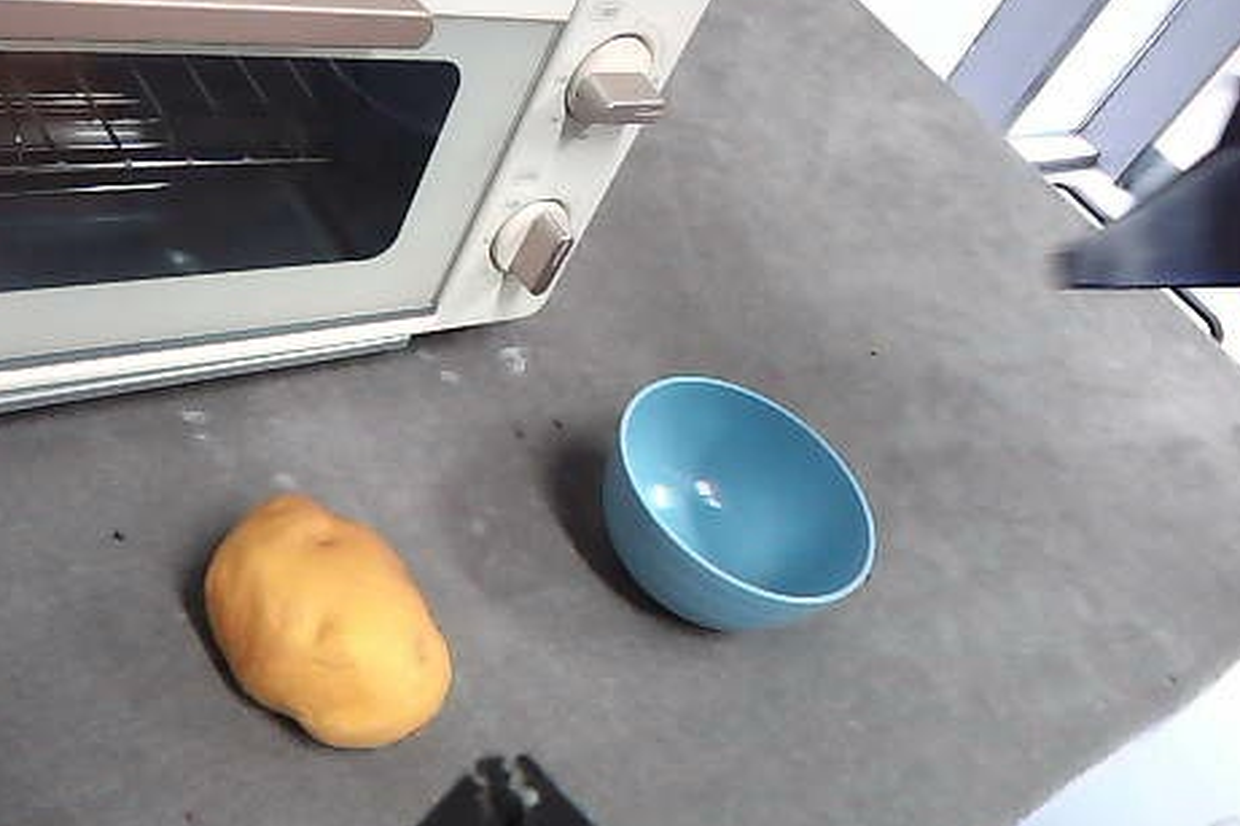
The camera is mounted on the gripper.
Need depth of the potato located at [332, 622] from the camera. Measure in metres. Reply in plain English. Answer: The distance between the lens and the potato located at [332, 622] is 0.393 m.
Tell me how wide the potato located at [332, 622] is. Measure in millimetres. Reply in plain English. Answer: In reality, the potato located at [332, 622] is 68 mm wide.
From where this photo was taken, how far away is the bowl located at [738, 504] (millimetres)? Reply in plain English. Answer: From the viewpoint of this photo, the bowl located at [738, 504] is 561 mm away.
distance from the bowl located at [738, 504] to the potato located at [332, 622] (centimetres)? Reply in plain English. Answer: The straight-line distance between the bowl located at [738, 504] and the potato located at [332, 622] is 23.8 cm.
